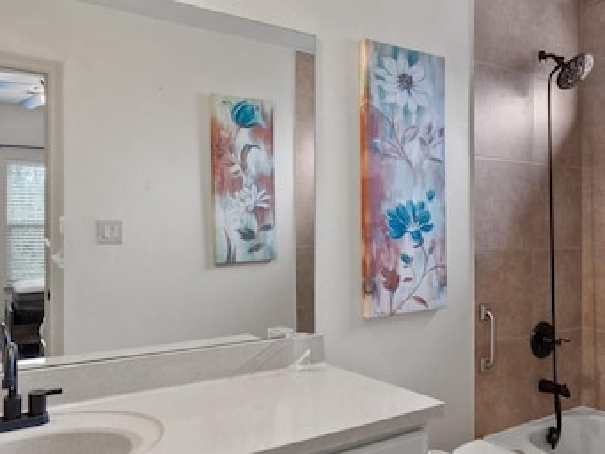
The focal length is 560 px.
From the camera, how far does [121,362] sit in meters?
1.46

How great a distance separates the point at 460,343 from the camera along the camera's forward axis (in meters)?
2.23

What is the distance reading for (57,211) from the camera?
1.43 metres

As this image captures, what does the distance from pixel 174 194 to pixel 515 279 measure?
62.0 inches

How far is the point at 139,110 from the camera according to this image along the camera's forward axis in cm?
153

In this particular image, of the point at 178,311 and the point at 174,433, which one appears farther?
the point at 178,311

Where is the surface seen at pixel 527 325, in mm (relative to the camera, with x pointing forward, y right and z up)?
(2460, 1016, -443)

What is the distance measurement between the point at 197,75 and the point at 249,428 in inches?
39.3

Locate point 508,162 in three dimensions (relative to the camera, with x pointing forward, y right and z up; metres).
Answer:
(2.40, 0.91, 0.28)

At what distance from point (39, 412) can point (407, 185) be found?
1.36 meters

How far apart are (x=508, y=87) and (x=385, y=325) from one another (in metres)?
1.20

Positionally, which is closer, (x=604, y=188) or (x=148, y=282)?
(x=148, y=282)

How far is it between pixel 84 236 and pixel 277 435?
721mm

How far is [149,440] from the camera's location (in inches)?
44.5

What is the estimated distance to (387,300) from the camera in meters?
1.98

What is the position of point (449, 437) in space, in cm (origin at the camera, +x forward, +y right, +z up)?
(220, 59, -84)

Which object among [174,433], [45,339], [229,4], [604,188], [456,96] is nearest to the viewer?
[174,433]

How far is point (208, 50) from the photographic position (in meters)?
1.64

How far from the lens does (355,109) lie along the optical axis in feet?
6.33

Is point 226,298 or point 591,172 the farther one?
point 591,172

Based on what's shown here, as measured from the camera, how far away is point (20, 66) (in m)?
1.38

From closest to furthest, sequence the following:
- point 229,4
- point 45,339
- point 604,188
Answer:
1. point 45,339
2. point 229,4
3. point 604,188

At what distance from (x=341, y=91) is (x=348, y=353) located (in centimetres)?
90
